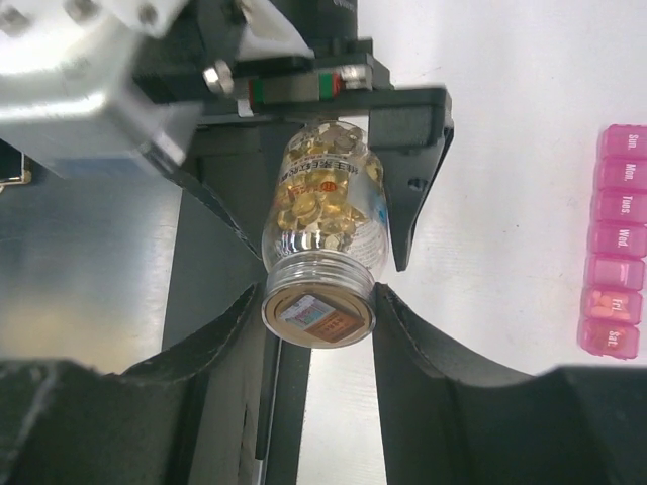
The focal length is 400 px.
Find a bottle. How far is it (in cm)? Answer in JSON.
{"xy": [327, 226], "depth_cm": 13.9}
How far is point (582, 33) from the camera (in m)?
0.366
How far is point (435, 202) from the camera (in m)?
0.385
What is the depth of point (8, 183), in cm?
46.9
